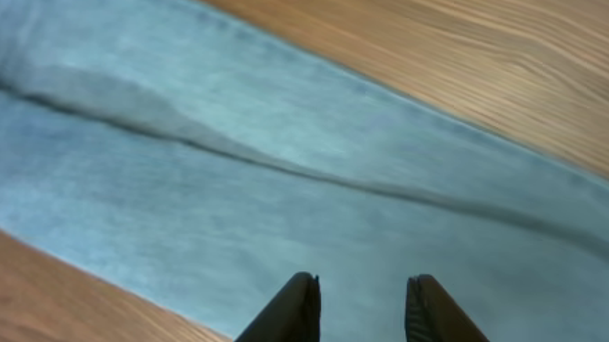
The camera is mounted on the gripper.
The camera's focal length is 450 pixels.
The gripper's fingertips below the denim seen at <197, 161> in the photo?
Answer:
Yes.
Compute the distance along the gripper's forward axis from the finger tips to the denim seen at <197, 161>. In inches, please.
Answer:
To be level with the denim seen at <197, 161>, the gripper must still advance 9.8 inches.
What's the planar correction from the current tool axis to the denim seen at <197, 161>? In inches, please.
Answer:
In the tool frame, pointing the fingers straight at the denim seen at <197, 161> calls for a shift of 5.3 inches to the left and 4.0 inches down.
